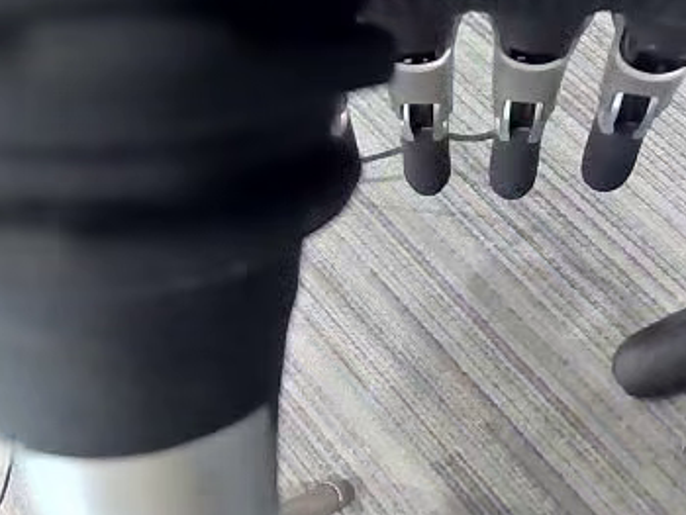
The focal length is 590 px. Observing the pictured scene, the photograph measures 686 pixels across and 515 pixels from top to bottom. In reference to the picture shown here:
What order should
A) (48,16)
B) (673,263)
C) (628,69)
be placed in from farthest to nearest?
(673,263), (628,69), (48,16)

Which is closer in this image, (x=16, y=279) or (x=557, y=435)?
(x=16, y=279)

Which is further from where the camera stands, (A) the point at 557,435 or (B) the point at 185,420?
(A) the point at 557,435

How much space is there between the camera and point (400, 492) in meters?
0.60

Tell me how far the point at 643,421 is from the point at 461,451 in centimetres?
17.7

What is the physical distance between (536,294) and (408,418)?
18.3 cm

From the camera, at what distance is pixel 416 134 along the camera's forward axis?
0.17 meters

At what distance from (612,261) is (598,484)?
8.37 inches

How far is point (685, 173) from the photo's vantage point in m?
0.52

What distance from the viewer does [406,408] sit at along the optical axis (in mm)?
603

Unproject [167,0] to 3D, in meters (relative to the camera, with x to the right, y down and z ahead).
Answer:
(-0.014, -0.020, 0.051)

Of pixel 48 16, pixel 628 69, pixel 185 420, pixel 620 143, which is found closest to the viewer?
pixel 48 16

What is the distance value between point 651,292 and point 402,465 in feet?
0.99

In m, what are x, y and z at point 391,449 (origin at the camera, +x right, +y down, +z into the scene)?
(0.051, 0.201, 0.606)

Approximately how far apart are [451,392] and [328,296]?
171mm

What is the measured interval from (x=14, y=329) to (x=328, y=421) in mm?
600

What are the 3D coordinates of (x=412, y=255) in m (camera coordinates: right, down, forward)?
(0.074, -0.002, 0.614)

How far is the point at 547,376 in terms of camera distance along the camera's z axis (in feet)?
1.80

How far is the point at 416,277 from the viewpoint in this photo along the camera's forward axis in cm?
61.1

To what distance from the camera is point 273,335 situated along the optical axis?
0.08 meters

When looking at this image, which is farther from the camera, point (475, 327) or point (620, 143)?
point (475, 327)

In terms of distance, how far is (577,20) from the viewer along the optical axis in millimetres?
91

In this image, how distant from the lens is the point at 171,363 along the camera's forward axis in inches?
2.73
